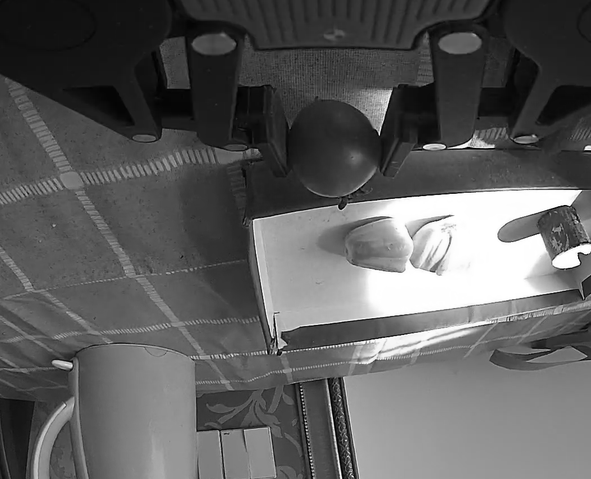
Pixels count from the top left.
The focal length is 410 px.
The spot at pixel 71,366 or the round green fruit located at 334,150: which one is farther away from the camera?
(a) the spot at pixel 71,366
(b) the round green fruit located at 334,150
a
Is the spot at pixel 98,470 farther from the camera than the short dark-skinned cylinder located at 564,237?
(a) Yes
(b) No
a
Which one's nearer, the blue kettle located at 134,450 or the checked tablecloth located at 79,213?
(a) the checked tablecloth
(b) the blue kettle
a
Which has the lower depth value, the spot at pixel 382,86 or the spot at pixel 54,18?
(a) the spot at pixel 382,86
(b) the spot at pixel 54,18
b
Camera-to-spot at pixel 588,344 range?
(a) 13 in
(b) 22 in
b
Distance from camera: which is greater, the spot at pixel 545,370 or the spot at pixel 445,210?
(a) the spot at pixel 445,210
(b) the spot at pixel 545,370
b
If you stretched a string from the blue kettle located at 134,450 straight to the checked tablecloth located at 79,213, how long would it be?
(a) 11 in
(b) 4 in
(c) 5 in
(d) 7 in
a
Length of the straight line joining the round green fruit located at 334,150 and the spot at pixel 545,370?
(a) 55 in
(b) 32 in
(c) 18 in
b
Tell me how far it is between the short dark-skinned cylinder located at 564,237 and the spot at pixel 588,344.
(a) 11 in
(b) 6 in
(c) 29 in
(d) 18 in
d
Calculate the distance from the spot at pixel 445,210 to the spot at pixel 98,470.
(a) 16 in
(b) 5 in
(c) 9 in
a
